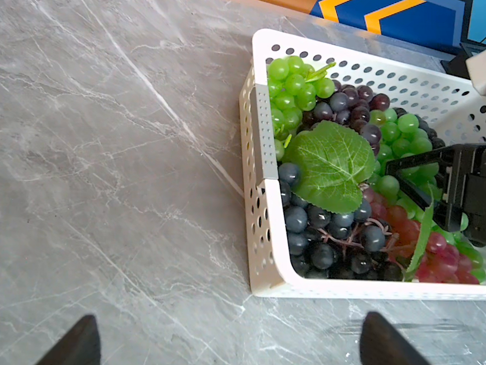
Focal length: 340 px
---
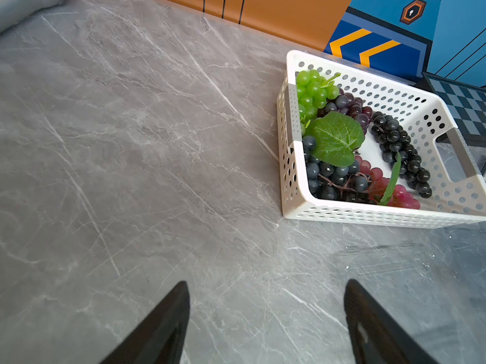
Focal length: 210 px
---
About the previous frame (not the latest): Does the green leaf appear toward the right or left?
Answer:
right
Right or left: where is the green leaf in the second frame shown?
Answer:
right
